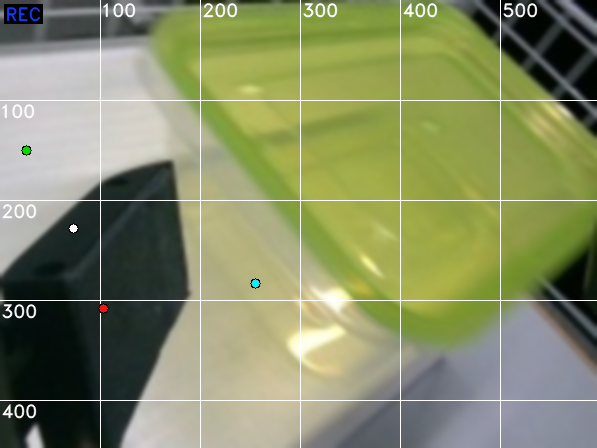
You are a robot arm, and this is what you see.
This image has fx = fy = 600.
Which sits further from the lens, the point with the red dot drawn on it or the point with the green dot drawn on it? The point with the green dot drawn on it.
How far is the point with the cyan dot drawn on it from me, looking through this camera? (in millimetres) Approx. 418 mm.
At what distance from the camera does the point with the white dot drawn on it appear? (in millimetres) Approx. 87 mm.
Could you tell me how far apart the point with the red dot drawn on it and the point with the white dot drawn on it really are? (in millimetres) Approx. 13 mm.
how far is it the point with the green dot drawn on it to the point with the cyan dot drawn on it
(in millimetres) Approx. 175 mm.
